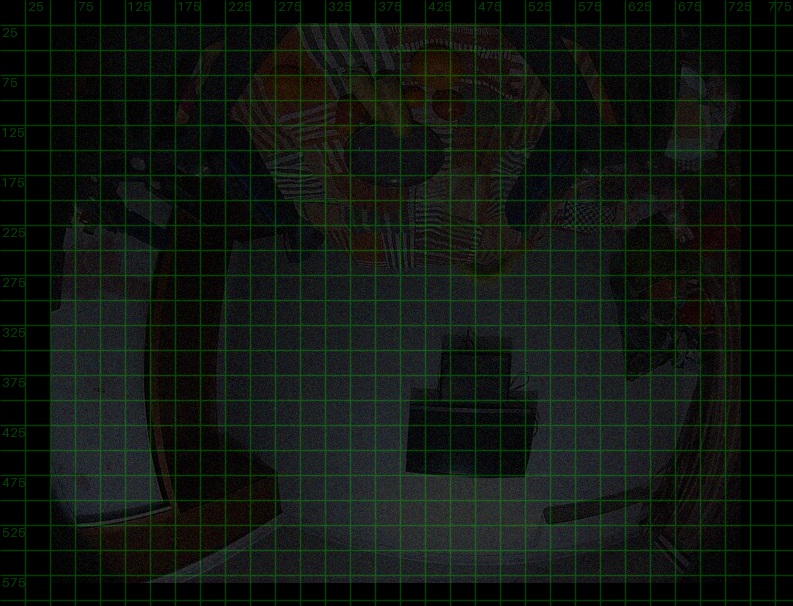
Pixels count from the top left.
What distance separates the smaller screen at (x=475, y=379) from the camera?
136.3 cm

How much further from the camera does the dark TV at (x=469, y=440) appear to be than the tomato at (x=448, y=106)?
100.5 cm

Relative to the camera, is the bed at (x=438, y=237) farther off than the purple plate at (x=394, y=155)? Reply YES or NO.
YES

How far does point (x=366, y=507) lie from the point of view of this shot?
144.6 cm

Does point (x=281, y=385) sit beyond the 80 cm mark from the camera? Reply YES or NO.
YES

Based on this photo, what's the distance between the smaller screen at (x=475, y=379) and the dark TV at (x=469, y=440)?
36.0 cm

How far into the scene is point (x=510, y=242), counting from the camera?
72.9 cm

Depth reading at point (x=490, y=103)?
31.0 cm

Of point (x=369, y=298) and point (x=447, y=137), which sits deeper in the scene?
Point (x=369, y=298)

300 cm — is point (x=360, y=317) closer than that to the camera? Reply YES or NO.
YES

